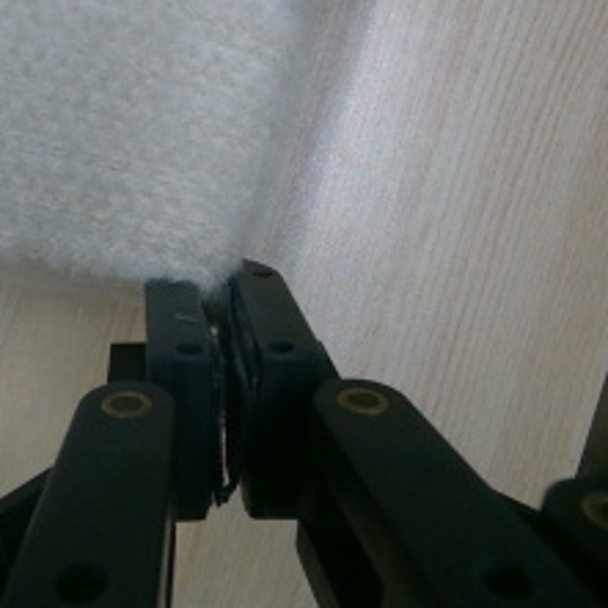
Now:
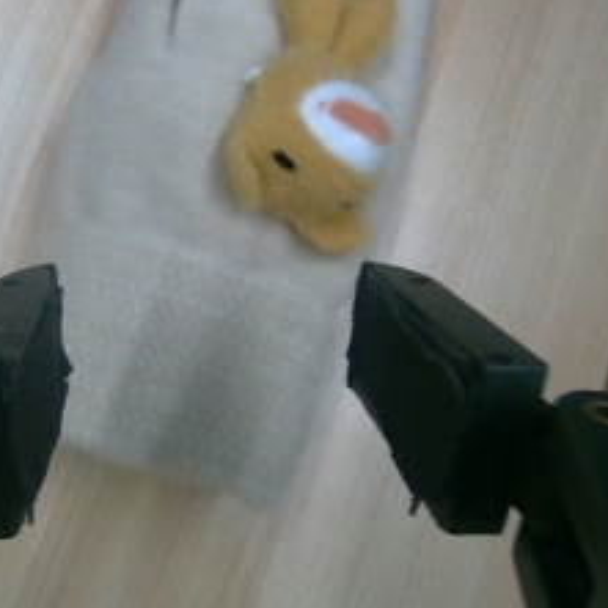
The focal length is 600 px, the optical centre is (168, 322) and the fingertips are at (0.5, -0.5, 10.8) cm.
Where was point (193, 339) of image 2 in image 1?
[72, 52]
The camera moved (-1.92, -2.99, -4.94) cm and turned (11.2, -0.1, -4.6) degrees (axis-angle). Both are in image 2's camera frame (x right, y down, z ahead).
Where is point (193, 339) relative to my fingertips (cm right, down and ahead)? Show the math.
Same point in image 1: (72, 52)
Lens distortion: small
Corrected for the turn = (72, 52) rotated by (-11.2, 0.1, 4.6) degrees = (95, 177)
Disparity in y = 177 - 339 = -162 px
Pixels from centre = 177 - 322 = -145 px
Depth = (focal length * move down - pixels from centre * move ahead) / disparity = (600 * (-2.99) - (-145) * (-4.94)) / (-162) = (-1794 - 716.3) / (-162) = -2510.3 / (-162) = 15.5 cm
Right of the camera = (x - centre x) * depth / focal length = (193 - 168) * 15.5 / 600 = 0.6 cm
Down from the camera = (y - centre y) * depth / focal length = (339 - 322) * 15.5 / 600 = 0.4 cm
Offset = (right, down, depth) - fingertips = (0.6, 0.4, 15.5) - (0.5, -0.5, 10.8) = (0.1, 0.9, 4.7) cm
Between the fingers? no
